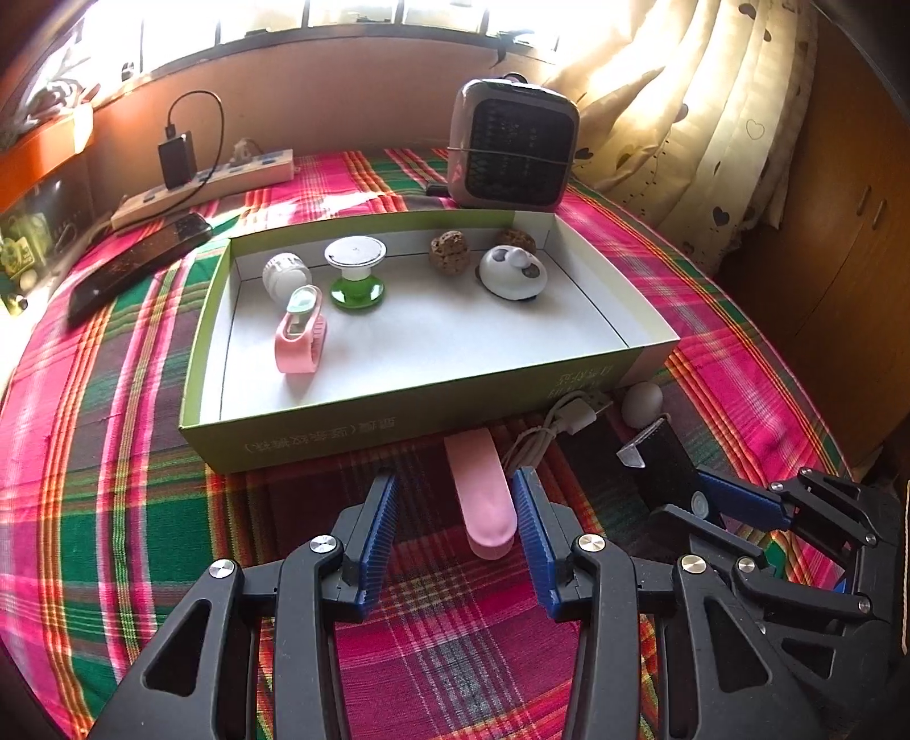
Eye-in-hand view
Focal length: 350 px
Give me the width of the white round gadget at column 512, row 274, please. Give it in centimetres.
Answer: 4.4 centimetres.
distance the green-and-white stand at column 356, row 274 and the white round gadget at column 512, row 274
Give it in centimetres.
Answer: 9.6 centimetres.
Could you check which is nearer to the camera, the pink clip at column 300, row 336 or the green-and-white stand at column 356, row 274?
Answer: The pink clip.
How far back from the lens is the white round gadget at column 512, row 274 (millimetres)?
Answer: 210 millimetres.
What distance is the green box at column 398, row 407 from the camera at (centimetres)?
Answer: 12.4 centimetres.
